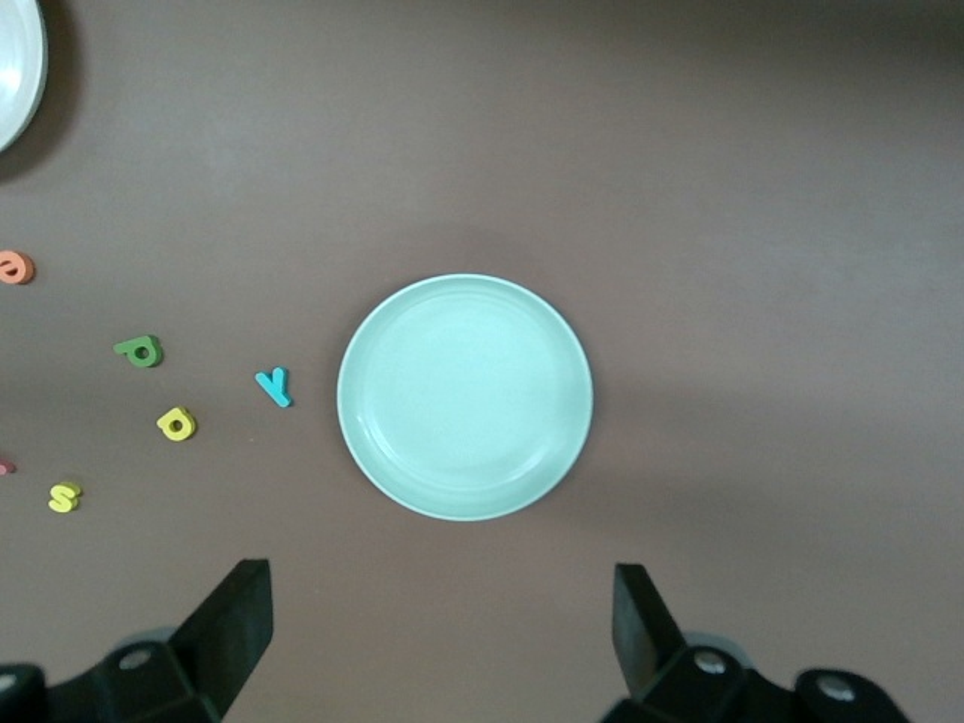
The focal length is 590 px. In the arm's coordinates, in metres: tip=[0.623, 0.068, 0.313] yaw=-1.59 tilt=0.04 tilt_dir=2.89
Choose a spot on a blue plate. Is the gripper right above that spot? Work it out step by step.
Blue plate: pixel (467, 383)
Spot straight below the gripper: (472, 378)
Error right in the image ≈ -0.004 m
Error up in the image ≈ -0.003 m
Image right, in the arm's axes = (cos(yaw), sin(yaw)) = (cos(-1.59), sin(-1.59)) = (-0.019, -1.000)
Image up, in the arm's axes = (-sin(yaw), cos(yaw)) = (1.000, -0.019)
Move = error right * image right + error up * image up = -0.004 * (-0.019, -1.000) + (-0.003) * (1.000, -0.019) = (-0.003, 0.004) m
Goal = tip + move = (0.623, 0.068) + (-0.003, 0.004) = (0.620, 0.072) m
Distance to move = sqrt((-0.003)^2 + 0.004^2) = 0.005 m
Lined up (within 0.02 m)? 0.005 < 0.02, so yes
